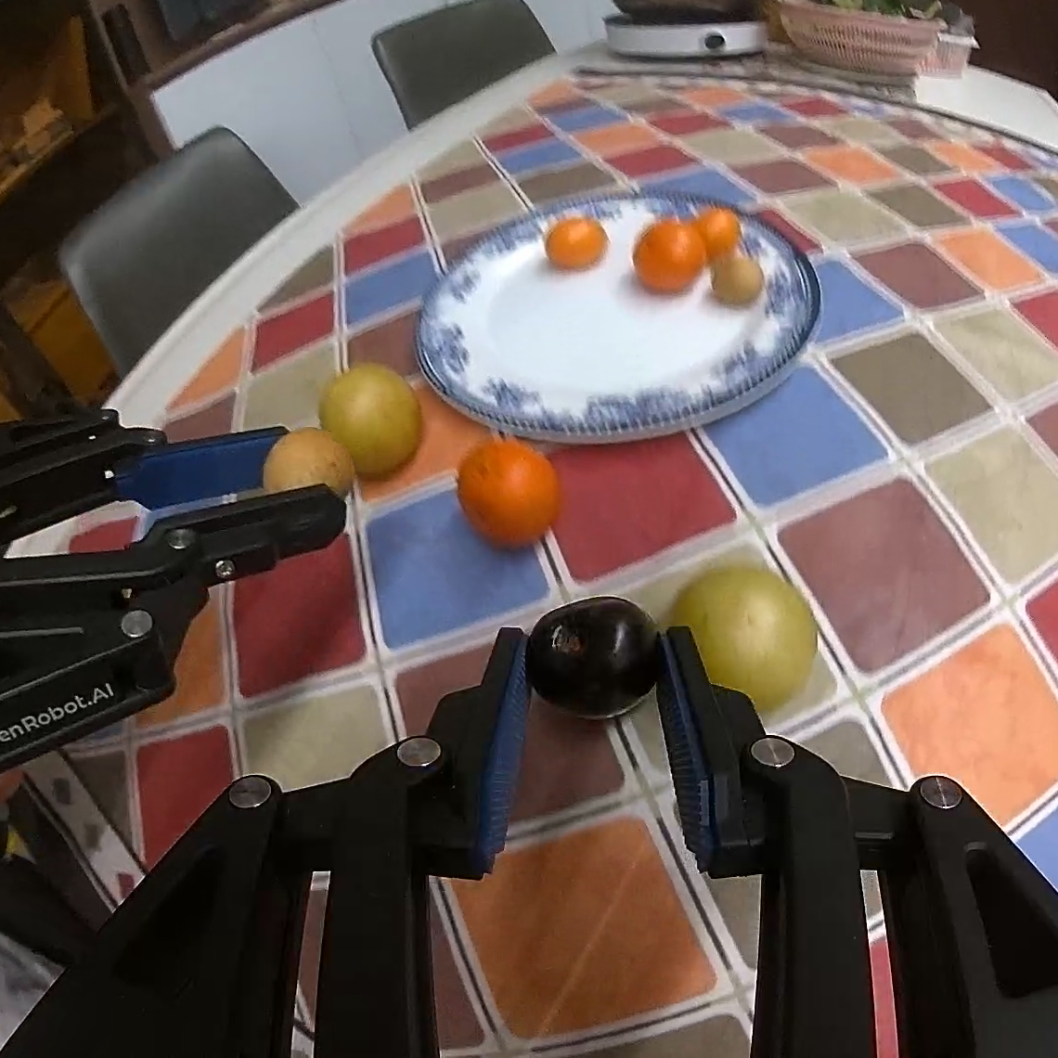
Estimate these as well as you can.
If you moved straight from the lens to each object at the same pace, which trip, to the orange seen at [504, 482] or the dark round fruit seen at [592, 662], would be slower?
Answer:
the orange
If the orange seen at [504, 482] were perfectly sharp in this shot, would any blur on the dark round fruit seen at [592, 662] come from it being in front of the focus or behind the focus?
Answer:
in front of the focus
